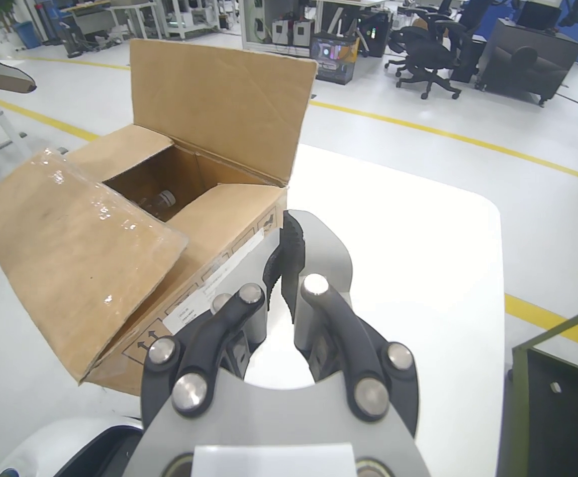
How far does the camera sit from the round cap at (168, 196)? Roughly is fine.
The depth is 436 millimetres.
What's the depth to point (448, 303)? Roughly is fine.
It's 357 millimetres away.
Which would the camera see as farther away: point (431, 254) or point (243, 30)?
Point (243, 30), I'd say.
